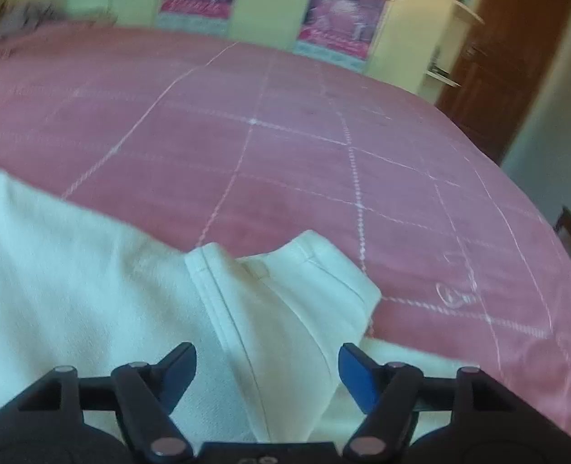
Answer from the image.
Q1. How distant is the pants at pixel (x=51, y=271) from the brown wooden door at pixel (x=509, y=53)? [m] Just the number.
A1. 2.88

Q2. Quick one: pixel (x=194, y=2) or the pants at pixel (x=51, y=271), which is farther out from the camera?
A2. pixel (x=194, y=2)

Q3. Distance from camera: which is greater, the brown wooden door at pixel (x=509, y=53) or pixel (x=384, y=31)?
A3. brown wooden door at pixel (x=509, y=53)

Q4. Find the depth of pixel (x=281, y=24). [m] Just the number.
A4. 1.57

